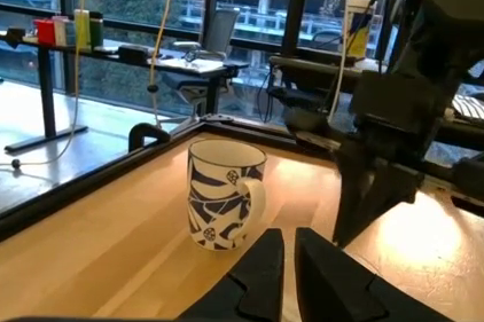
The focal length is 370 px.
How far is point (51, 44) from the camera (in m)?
2.029
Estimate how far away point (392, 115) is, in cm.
27.0
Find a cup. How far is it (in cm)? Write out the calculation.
Location: (226, 199)
Endpoints: (227, 141), (227, 249)
Apparent span = 249 - 141 = 108 px
Real span ≈ 12.2 cm
Depth = focal length * real span / apparent span = 370 * 12.2 / 108 = 41.8 cm
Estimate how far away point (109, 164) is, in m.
0.547
